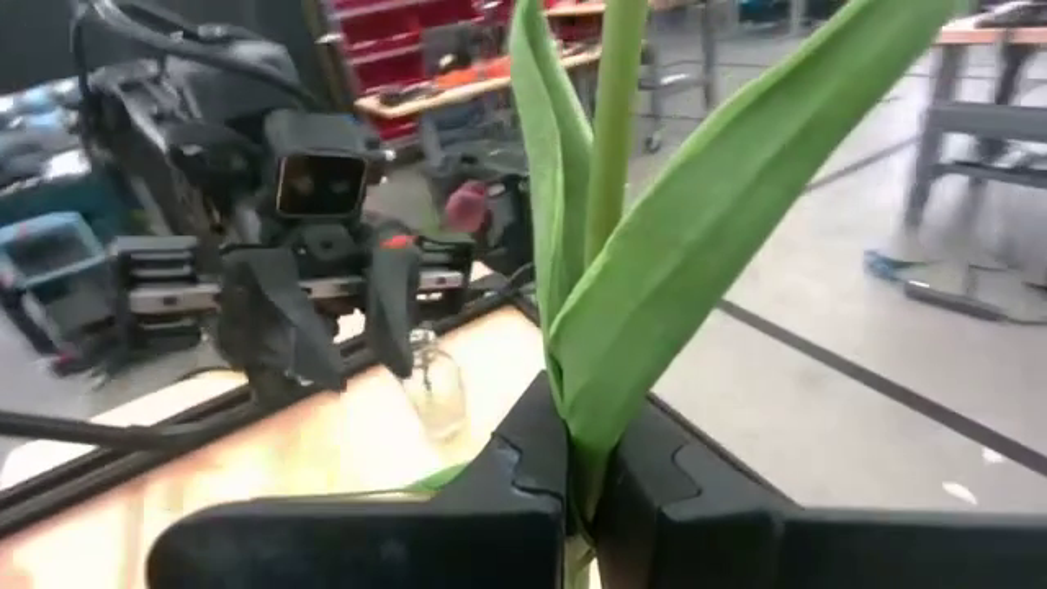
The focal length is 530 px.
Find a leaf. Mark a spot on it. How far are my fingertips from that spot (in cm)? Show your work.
Where the fingertips would meet: pixel (577, 388), depth ≈ 10.9 cm
Leaf: pixel (689, 236), depth ≈ 7.2 cm
Ahead = object depth − fingertip depth = 7.2 − 10.9 = -3.7 cm
Right of the fingertips ≈ 1.2 cm
Down from the fingertips ≈ -2.7 cm
Total distance = √(ahead² + right² + down²) = √((-3.7)² + 1.2² + (-2.7)²) = 4.7 cm
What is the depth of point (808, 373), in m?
1.779
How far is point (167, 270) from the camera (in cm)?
24.4
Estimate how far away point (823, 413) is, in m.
1.630
